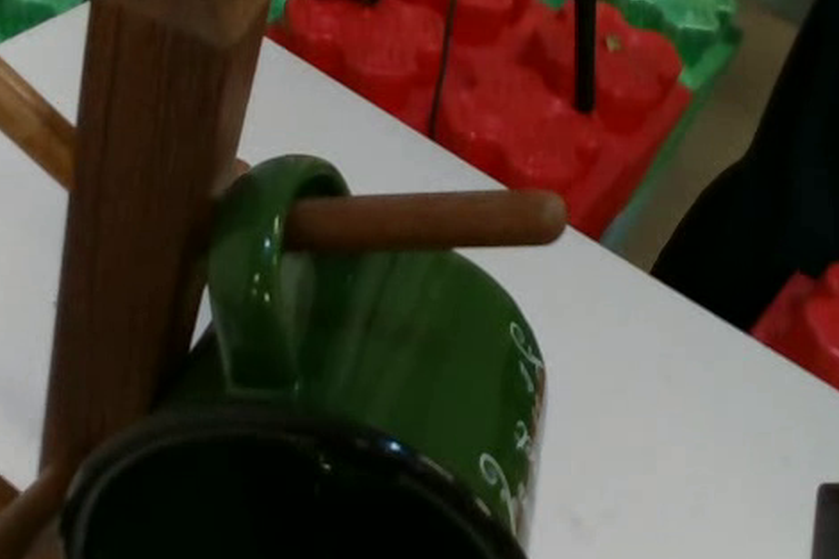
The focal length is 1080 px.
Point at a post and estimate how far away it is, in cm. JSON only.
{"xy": [179, 15], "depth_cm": 15.5}
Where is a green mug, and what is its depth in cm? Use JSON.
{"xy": [338, 447], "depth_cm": 17.0}
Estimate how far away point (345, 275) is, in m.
0.194
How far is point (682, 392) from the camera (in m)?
0.609
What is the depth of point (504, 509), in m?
0.176
